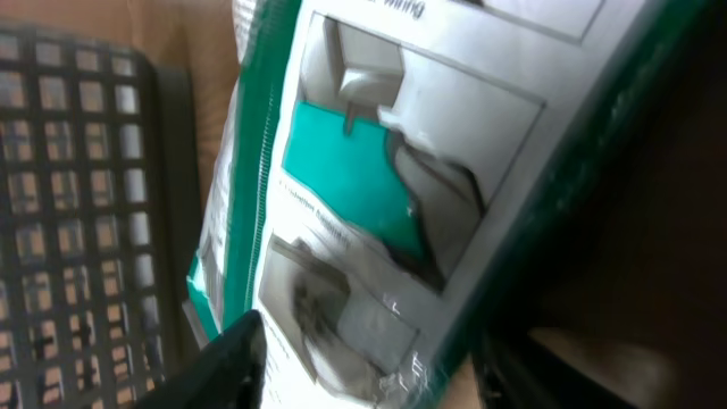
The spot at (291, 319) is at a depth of 0.091 m.
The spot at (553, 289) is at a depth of 0.078 m.
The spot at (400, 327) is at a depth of 0.066 m.
